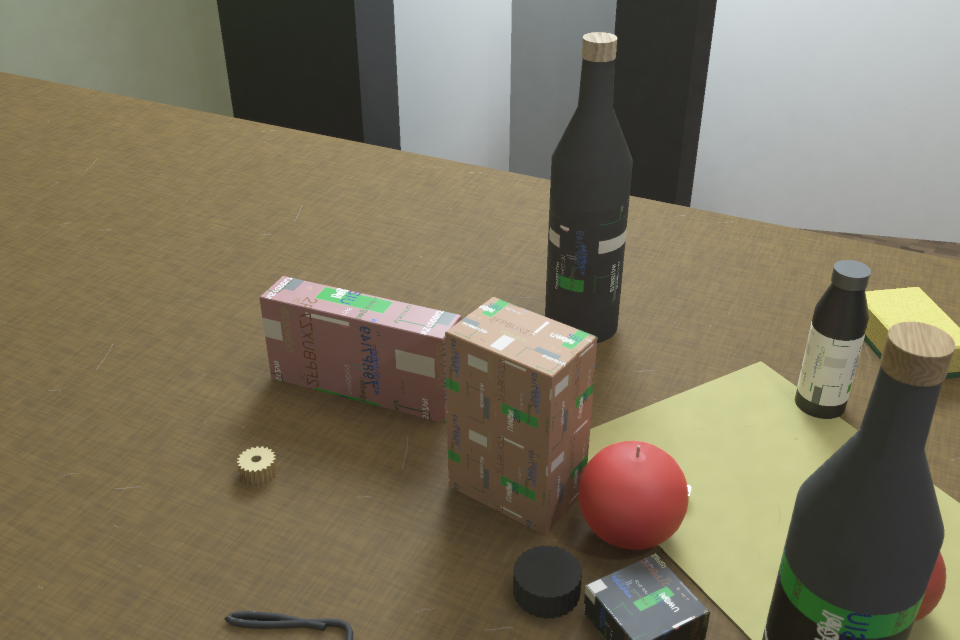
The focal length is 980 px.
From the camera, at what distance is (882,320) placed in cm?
96.2

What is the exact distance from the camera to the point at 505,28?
2.923 metres

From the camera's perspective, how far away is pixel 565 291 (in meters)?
0.966

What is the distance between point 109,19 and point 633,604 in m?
3.034

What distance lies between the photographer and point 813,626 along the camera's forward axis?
0.540 meters

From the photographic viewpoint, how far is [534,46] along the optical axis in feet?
8.492

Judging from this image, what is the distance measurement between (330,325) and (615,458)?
0.963 ft

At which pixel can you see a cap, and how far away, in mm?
(547,581), 707 mm

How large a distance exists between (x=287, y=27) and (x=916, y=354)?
2377mm

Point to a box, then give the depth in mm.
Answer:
[518, 411], 726 mm

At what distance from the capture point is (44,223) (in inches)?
47.76

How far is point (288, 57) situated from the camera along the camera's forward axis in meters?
2.633

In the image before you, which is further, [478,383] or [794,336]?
[794,336]

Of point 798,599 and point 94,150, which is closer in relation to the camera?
point 798,599

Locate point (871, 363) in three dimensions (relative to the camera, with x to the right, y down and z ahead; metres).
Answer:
(0.385, 0.043, 0.966)

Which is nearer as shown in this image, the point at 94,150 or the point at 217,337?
the point at 217,337

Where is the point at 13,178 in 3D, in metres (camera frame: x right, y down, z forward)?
(-0.626, -0.190, 1.320)

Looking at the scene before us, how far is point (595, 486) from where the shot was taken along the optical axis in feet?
2.394

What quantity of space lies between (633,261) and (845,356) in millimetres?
329
